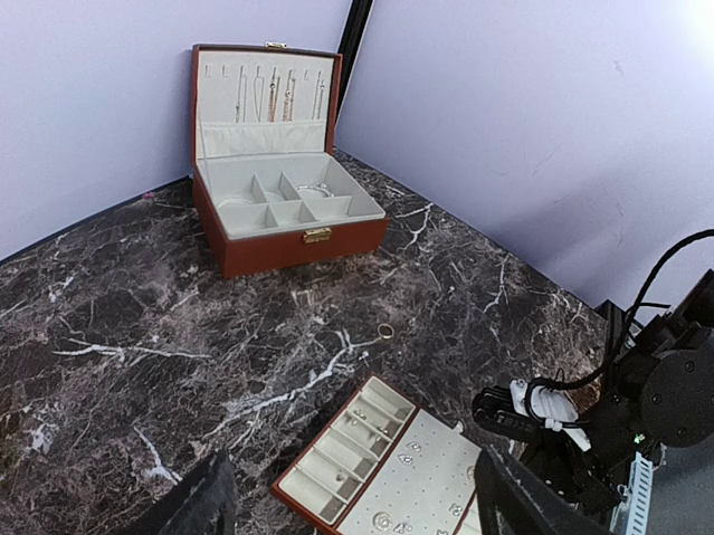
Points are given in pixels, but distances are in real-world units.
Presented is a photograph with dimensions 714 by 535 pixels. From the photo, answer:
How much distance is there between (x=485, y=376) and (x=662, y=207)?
1.547ft

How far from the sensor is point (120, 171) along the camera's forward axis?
18.44 inches

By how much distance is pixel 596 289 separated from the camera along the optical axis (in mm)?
676

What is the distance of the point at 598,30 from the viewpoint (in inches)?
18.59

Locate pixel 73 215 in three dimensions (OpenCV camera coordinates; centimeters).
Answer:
(-39.7, -7.5, 43.3)

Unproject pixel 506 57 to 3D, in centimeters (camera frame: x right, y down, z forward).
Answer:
(27.2, -37.9, 58.8)

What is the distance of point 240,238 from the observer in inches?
16.25

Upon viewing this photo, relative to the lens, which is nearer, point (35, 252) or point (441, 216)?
point (35, 252)

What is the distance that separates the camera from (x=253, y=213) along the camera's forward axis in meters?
0.504

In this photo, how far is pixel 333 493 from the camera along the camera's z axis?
276mm

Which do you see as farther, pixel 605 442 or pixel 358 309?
pixel 358 309

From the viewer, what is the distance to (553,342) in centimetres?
52.3

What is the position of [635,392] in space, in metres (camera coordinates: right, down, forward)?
(0.200, 0.089, 0.215)

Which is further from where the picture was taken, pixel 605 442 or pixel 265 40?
pixel 265 40

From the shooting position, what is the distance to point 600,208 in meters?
0.609

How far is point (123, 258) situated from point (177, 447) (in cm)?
24.9

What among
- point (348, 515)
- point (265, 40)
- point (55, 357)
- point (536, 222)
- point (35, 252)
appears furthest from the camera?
point (536, 222)

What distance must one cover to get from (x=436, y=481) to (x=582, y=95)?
0.633 metres

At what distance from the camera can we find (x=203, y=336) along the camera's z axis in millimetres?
373

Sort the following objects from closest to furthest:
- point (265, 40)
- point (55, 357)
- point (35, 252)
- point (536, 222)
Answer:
1. point (55, 357)
2. point (35, 252)
3. point (265, 40)
4. point (536, 222)

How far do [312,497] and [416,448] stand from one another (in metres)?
0.106

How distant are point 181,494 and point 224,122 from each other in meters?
0.530

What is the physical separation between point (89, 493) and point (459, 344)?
1.428ft
